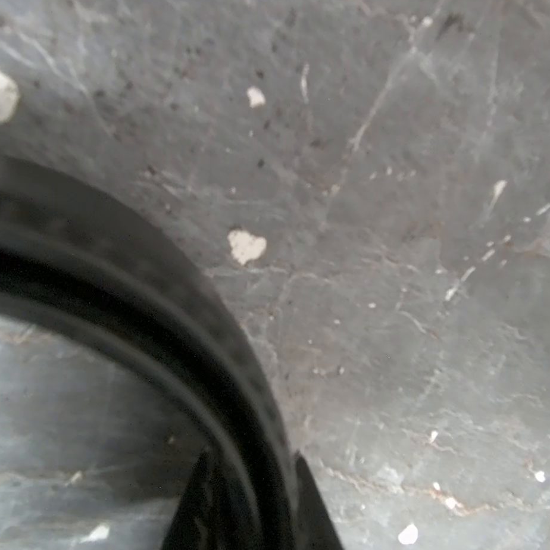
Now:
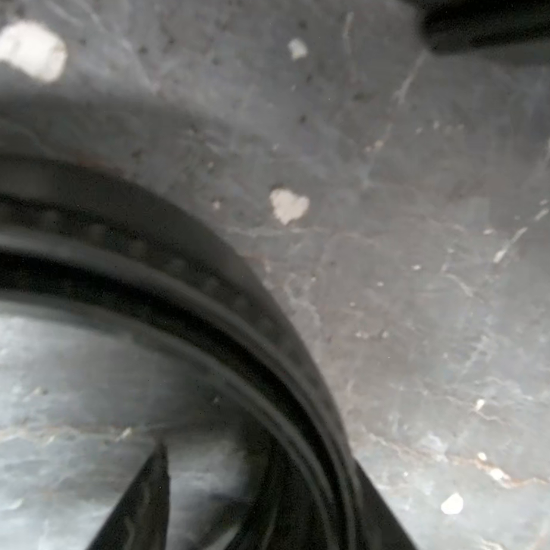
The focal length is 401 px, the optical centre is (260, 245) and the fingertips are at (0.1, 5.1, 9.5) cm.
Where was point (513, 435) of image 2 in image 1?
[466, 464]
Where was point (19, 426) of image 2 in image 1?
out of view
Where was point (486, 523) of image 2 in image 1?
out of view
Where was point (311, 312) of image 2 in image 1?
[268, 350]
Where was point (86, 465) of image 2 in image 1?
[31, 512]
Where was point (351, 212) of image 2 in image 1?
[308, 252]
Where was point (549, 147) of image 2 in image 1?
[494, 193]
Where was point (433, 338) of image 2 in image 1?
[389, 373]
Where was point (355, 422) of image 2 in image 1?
[312, 457]
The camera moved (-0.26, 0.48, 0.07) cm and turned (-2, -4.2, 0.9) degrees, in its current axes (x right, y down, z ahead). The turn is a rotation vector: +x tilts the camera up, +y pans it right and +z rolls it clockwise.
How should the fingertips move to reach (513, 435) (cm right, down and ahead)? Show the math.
Same point in image 1: (466, 464)
Lens distortion: small, but non-square pixels can throw off triangulation
Depth by eye ≈ 12.4 cm
Right of the camera ≈ 7.9 cm
Down from the camera ≈ 5.5 cm
From the fingertips = (right, down, depth) - fingertips = (7.9, 5.5, 12.4) - (0.1, 5.1, 9.5) = (7.8, 0.4, 2.9) cm
Between the fingers? no
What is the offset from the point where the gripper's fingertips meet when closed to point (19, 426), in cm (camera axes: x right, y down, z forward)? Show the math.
Same point in image 1: out of view, so can't triangulate
Depth by eye ≈ 8.1 cm
Right of the camera ≈ -4.9 cm
Down from the camera ≈ 3.4 cm
From the fingertips = (right, down, depth) - fingertips = (-4.9, 3.4, 8.1) - (0.1, 5.1, 9.5) = (-5.0, -1.7, -1.4) cm
Between the fingers? no
